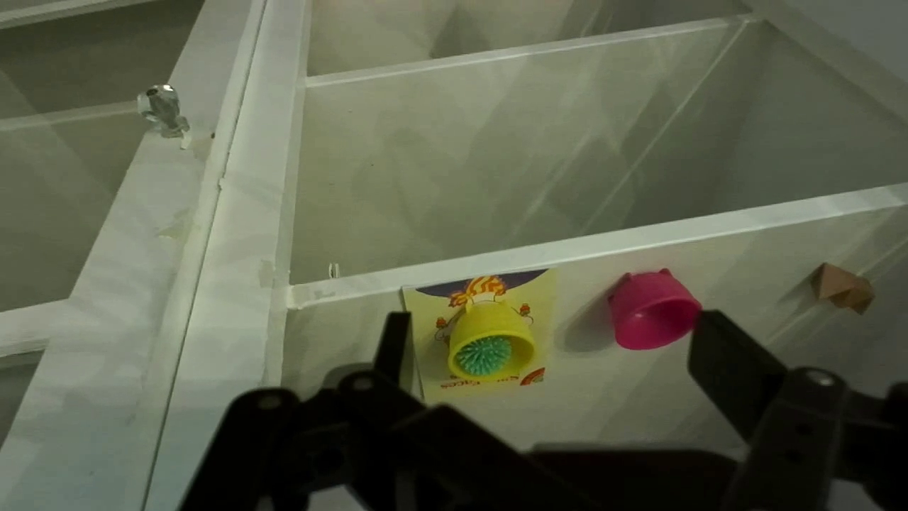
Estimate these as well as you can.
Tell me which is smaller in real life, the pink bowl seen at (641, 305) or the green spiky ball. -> green spiky ball
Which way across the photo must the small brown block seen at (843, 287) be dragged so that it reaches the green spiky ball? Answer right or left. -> left
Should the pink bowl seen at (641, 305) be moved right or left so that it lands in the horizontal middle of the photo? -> left
